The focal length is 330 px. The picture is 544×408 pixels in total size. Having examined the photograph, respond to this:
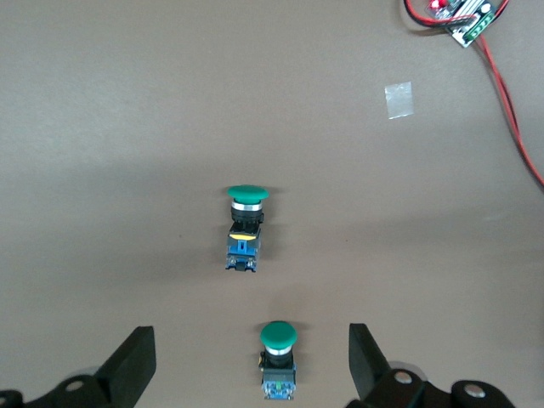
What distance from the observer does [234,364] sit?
377mm

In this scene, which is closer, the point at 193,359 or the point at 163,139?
the point at 163,139

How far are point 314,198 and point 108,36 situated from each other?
24.1 centimetres

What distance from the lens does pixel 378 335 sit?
1.191 ft

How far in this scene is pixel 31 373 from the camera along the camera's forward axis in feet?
1.263

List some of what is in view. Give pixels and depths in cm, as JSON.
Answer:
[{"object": "small circuit board", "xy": [463, 21], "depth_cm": 27.8}]

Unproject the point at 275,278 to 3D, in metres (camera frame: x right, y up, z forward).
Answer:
(0.001, -0.075, 0.350)

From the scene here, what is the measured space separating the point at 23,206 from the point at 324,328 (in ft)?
1.124

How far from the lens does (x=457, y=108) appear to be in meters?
0.303

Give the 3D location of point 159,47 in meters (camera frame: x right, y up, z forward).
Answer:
(-0.104, 0.145, 0.296)

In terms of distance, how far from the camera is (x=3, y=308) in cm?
36.5

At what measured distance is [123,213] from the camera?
0.336 metres

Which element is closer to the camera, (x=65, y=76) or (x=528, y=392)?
(x=65, y=76)

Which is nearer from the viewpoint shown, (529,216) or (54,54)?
(54,54)

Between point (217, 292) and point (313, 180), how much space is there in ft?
0.519

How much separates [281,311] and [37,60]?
0.341 metres

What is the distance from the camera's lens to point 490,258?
1.109 feet

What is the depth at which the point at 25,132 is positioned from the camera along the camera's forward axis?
1.040 ft
